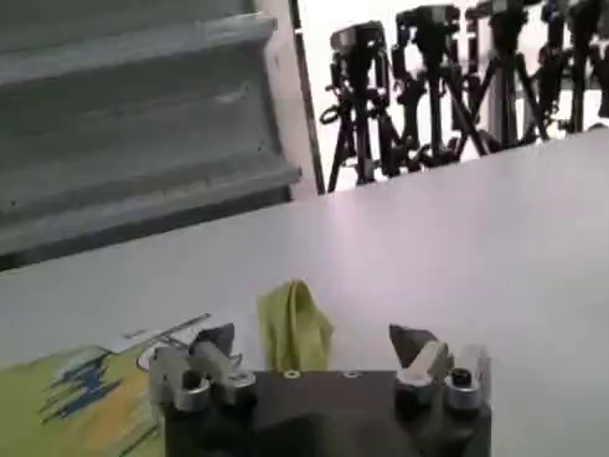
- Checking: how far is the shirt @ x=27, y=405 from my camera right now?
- About 25.9 cm
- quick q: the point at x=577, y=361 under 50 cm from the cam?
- Yes
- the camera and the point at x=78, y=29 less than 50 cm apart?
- No
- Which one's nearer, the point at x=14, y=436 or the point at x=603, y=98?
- The point at x=14, y=436
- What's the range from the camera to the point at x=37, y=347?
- About 32.9 cm
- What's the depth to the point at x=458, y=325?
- About 26.8 cm
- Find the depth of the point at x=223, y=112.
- About 129.8 cm
